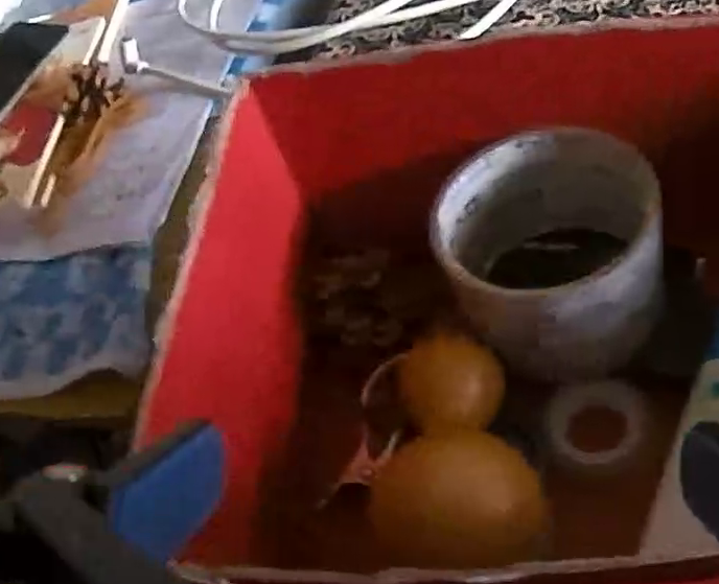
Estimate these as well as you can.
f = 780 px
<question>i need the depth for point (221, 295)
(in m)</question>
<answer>0.250 m</answer>
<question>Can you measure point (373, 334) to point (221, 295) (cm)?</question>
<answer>8.2 cm</answer>
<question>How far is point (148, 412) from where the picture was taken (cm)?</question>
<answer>20.0 cm</answer>
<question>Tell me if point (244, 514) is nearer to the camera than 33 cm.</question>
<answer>Yes</answer>
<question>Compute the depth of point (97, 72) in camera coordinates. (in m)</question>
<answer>0.511 m</answer>
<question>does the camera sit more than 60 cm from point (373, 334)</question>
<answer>No</answer>
